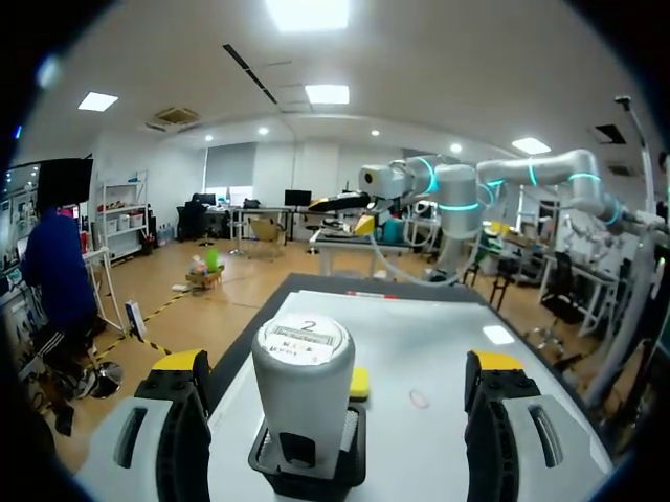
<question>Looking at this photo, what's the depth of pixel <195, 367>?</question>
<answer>Approximately 7.2 centimetres</answer>
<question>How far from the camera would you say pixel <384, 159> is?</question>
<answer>Approximately 473.5 centimetres</answer>
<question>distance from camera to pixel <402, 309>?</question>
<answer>Approximately 55.5 centimetres</answer>
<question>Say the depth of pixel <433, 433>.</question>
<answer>Approximately 20.0 centimetres</answer>
